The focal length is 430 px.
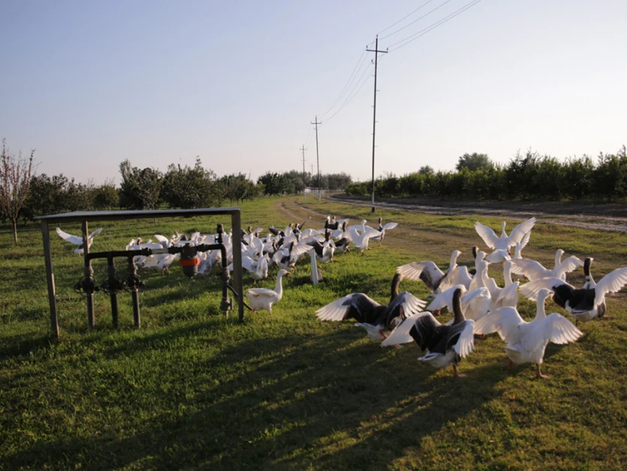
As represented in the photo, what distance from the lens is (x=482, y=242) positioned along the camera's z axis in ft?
44.8

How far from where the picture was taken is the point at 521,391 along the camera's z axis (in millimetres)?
4345

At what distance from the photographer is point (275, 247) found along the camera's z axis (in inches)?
474

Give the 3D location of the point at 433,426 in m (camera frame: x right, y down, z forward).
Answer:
(1.12, 1.77, 3.90)

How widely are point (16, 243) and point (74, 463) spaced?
18.6 meters

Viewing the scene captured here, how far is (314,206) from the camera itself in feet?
134

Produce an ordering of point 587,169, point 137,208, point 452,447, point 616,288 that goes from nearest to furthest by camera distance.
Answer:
point 452,447 → point 616,288 → point 587,169 → point 137,208

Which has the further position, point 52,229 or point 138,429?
point 52,229

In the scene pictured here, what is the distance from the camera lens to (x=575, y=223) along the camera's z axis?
54.2ft

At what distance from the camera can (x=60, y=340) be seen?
6.18 m

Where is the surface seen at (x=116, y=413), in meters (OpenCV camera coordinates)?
(-2.02, 1.83, 4.58)

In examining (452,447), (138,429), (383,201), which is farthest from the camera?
(383,201)

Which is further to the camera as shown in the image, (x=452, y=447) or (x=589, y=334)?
(x=589, y=334)

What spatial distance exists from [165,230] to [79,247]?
21.6 feet

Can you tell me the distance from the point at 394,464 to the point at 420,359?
3.80ft

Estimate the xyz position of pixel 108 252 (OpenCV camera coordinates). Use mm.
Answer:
(-2859, 244, 6262)

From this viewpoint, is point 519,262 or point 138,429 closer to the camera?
point 138,429

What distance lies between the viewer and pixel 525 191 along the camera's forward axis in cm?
2984

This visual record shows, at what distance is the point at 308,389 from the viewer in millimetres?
4727

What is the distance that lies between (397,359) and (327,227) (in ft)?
33.8

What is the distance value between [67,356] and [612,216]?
2064 centimetres

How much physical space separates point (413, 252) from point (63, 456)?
34.4ft

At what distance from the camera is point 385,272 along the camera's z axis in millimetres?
9577
